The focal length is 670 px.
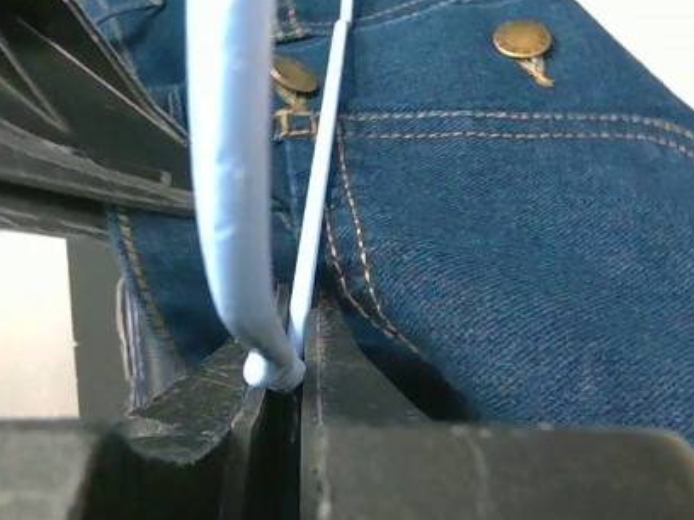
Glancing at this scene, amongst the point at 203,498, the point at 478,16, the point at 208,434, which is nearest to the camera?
the point at 203,498

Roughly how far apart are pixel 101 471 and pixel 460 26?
20.1 cm

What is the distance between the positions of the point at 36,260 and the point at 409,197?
0.34 metres

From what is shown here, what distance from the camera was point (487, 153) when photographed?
0.598 ft

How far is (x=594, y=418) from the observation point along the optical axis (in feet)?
0.49

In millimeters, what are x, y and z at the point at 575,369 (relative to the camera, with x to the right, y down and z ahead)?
(52, 25, 154)

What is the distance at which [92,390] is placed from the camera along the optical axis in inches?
15.11

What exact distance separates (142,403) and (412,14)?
0.25 m

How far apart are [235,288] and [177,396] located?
0.096 ft

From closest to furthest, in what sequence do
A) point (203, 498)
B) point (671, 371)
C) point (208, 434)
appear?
point (203, 498), point (208, 434), point (671, 371)

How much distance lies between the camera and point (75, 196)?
130 millimetres

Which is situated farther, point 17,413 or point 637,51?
point 17,413

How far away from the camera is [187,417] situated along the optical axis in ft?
0.26

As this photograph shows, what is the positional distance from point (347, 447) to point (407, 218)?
14.4cm

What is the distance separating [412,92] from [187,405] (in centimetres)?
13.7

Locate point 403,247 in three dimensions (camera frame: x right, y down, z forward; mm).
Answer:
(14, -3, 169)

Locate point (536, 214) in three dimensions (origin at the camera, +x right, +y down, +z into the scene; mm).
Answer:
(49, -12, 174)

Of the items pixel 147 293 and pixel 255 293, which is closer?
pixel 255 293

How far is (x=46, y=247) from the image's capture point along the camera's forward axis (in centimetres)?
42.7

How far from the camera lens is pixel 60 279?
16.30 inches

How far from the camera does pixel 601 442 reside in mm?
34

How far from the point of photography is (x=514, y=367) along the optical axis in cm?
15.5

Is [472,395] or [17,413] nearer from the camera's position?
[472,395]
